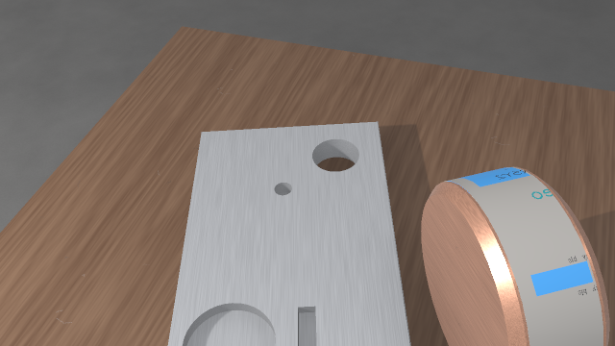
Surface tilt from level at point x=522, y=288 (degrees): 35
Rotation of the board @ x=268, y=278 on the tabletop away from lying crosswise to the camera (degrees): 89
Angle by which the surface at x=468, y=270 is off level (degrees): 90
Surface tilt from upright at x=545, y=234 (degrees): 76
